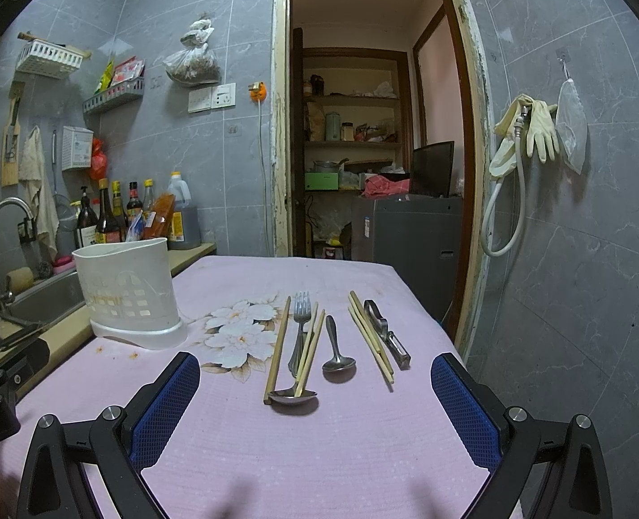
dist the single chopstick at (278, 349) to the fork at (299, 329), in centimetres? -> Roughly 6 cm.
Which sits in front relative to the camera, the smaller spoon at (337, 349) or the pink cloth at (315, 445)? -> The pink cloth.
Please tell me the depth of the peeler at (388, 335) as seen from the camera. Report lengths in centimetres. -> Roughly 29 cm.
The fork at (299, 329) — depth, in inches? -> Roughly 14 in.
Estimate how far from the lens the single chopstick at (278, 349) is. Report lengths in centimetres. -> Roughly 30 cm.
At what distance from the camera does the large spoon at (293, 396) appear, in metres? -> Roughly 0.22 m.
